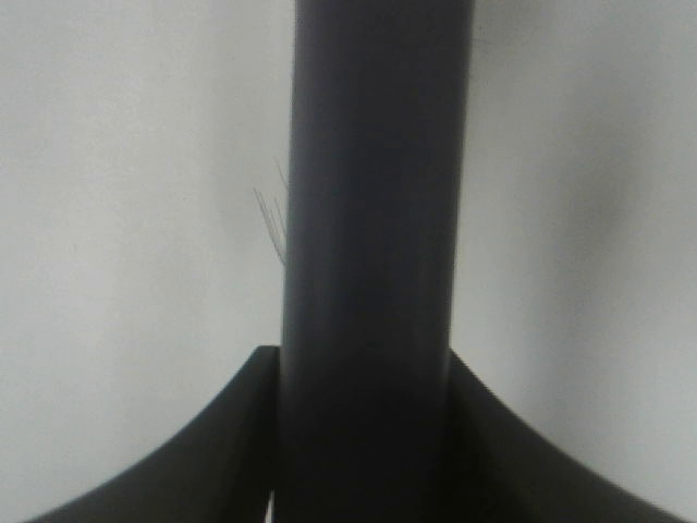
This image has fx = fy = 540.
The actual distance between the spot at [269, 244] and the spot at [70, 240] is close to 7.6 cm.
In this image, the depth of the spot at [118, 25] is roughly 19.3 cm.
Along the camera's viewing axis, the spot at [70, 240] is 21.2 cm out.
